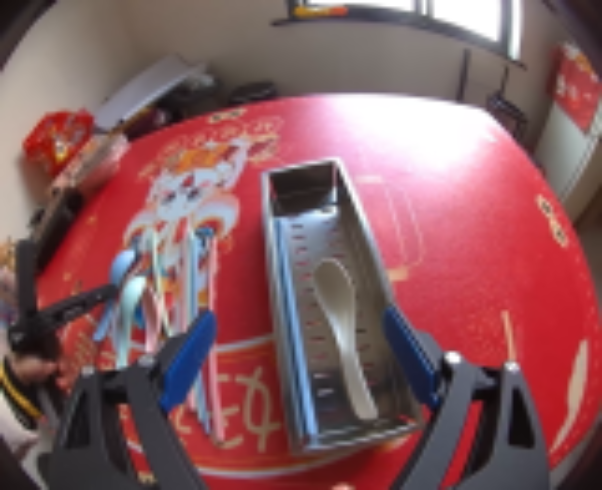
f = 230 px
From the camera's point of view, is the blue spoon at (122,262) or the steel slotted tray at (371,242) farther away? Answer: I think the blue spoon.
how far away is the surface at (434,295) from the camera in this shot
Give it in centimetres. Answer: Maybe 19.9 cm.
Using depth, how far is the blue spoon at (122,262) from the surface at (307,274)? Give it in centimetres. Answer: They're about 25.5 cm apart.
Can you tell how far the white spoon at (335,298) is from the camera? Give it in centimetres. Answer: The white spoon at (335,298) sits about 20.0 cm away.
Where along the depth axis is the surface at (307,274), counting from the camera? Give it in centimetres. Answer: Approximately 23.1 cm.
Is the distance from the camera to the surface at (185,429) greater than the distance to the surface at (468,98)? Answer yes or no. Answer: No
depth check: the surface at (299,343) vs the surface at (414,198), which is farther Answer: The surface at (414,198).
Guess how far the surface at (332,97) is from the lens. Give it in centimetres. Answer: Somewhere near 45.0 cm.
